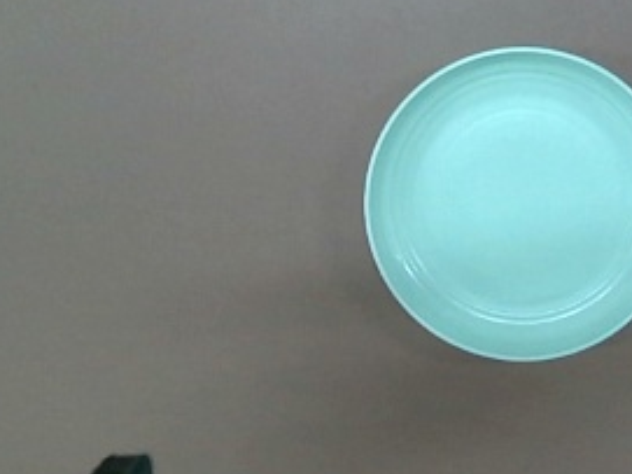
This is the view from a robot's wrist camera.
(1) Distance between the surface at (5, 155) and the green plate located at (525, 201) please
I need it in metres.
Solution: roughly 0.341 m
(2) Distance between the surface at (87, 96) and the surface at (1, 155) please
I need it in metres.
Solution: roughly 0.070 m
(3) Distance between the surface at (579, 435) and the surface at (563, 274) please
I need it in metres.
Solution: roughly 0.112 m
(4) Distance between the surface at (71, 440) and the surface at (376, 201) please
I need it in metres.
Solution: roughly 0.269 m
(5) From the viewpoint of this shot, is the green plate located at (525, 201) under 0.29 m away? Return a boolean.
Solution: false
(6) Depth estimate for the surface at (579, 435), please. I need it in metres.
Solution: roughly 0.597 m
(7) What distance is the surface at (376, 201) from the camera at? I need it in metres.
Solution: roughly 0.568 m
